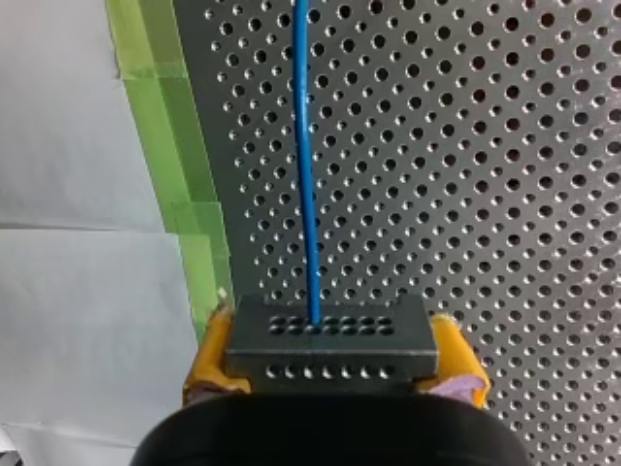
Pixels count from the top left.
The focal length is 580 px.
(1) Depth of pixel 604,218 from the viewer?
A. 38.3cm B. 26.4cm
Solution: A
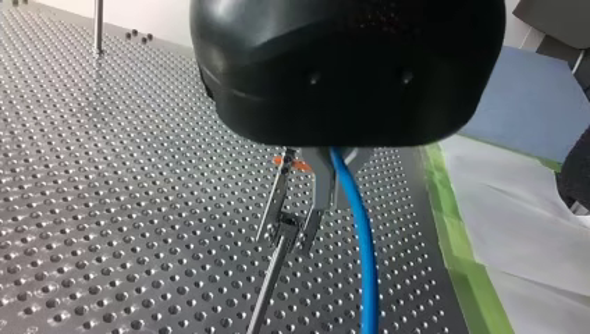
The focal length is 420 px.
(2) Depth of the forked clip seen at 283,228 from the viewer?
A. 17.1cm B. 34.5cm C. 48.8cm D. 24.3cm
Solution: D
